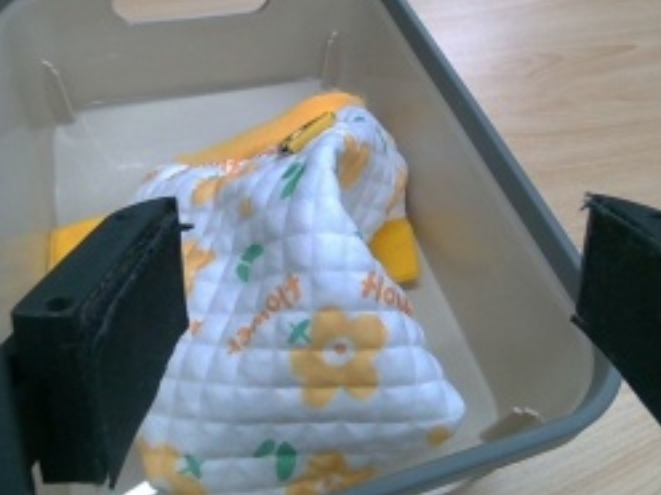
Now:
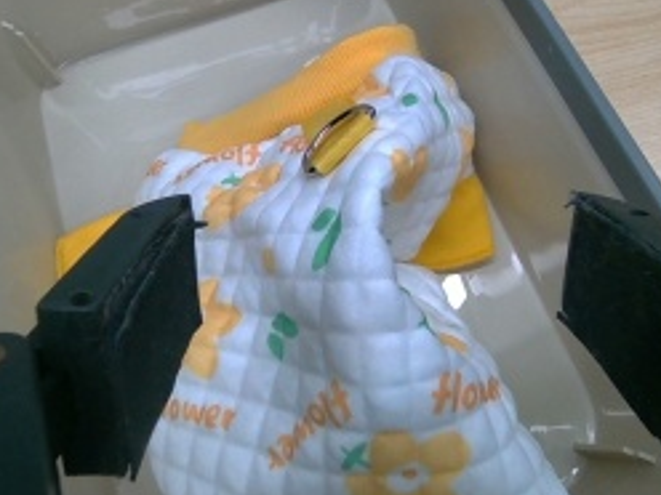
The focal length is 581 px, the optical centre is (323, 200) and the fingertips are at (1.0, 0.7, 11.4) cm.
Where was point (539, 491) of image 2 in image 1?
[439, 386]
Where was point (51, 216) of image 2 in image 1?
[50, 214]
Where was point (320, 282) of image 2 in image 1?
[286, 205]
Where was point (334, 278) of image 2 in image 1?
[297, 198]
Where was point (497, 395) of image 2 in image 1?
[409, 311]
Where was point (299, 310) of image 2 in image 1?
[267, 230]
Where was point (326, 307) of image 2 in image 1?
[289, 219]
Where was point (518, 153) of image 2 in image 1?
[444, 204]
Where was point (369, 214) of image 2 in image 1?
[326, 158]
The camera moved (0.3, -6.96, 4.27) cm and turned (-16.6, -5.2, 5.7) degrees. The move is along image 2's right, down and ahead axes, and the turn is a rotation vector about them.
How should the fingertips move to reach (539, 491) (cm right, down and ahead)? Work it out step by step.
In image 1: (439, 386)
Lens distortion: small
With the camera's turn undone = (439, 386) rotated by (16.6, 5.2, -5.7) degrees = (498, 199)
Parallax in y = 199 - 491 = -292 px
Pixels from centre = 199 - 200 = -1 px
Depth = (focal length · move down - pixels from centre · move ahead) / parallax = (581 · (-6.96) - (-1) · 4.27) / (-292) = (-4043.76 - (-4.27)) / (-292) = -4039.49 / (-292) = 13.8 cm
Right of the camera = (x - centre x) · depth / focal length = (539 - 323) · 13.8 / 581 = 5.1 cm
Down from the camera = (y - centre y) · depth / focal length = (491 - 200) · 13.8 / 581 = 6.9 cm
From the fingertips = (right, down, depth) - fingertips = (5.1, 6.9, 13.8) - (1.0, 0.7, 11.4) = (4.1, 6.2, 2.4) cm
Between the fingers? no
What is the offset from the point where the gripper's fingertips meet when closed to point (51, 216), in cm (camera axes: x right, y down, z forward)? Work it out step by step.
In image 1: (50, 214)
Lens distortion: small
With the camera's turn undone = (50, 214) rotated by (16.6, 5.2, -5.7) degrees = (100, 70)
Parallax in y = 70 - 216 = -146 px
Pixels from centre = 70 - 200 = -130 px
Depth = (focal length · move down - pixels from centre · move ahead) / parallax = (581 · (-6.96) - (-130) · 4.27) / (-146) = (-4043.76 - (-555.1)) / (-146) = -3488.66 / (-146) = 23.9 cm
Right of the camera = (x - centre x) · depth / focal length = (51 - 323) · 23.9 / 581 = -11.2 cm
Down from the camera = (y - centre y) · depth / focal length = (216 - 200) · 23.9 / 581 = 0.7 cm
From the fingertips = (right, down, depth) - fingertips = (-11.2, 0.7, 23.9) - (1.0, 0.7, 11.4) = (-12.2, 0.0, 12.5) cm
Between the fingers? no
